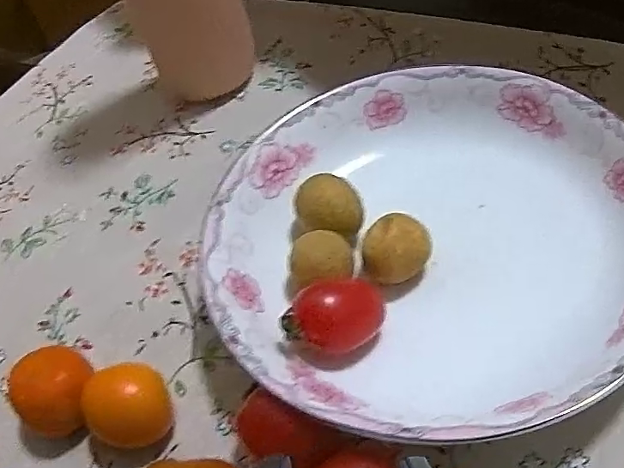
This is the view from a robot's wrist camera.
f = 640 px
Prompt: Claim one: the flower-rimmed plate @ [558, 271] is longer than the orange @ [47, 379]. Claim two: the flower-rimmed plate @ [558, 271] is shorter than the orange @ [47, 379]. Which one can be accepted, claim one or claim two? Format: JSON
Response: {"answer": "claim one"}

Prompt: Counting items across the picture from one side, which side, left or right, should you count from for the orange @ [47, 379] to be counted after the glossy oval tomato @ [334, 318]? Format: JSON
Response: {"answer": "right"}

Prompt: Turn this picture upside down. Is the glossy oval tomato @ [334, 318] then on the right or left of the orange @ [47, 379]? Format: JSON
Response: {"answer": "left"}

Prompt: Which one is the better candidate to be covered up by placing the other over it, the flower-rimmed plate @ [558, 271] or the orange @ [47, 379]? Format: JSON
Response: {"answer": "the orange"}

